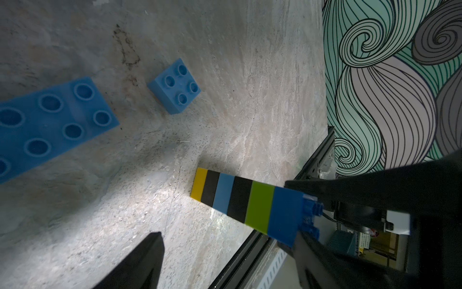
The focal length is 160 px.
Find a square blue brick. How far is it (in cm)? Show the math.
Location: (175, 86)
Edges: (160, 101), (192, 76)
Size in the image = √((192 − 160)² + (101 − 76)²) = 41 px
True size ≈ 3.6 cm
Distance = focal length × true size ÷ size in the image = 160 × 3.6 ÷ 41 = 14.0 cm
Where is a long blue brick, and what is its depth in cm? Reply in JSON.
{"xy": [49, 120], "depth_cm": 9.0}
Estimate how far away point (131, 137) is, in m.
0.13
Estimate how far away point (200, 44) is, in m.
0.18
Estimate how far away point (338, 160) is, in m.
0.61
